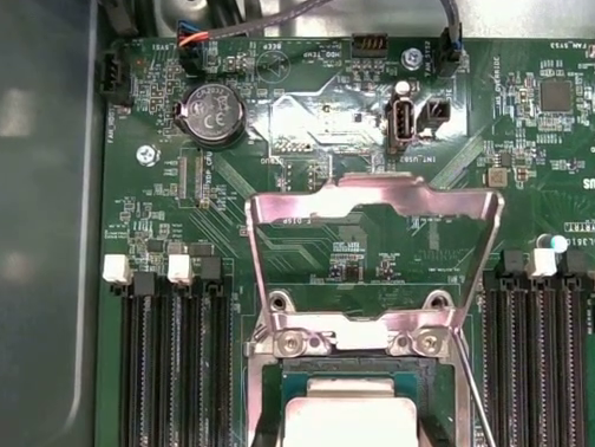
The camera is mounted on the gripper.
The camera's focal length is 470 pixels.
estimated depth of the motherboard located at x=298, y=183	166 mm
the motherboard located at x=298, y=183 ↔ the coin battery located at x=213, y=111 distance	39 mm
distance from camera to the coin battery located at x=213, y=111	165 mm
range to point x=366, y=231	163 mm
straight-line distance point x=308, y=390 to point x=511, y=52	139 mm
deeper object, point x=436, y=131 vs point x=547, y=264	point x=436, y=131
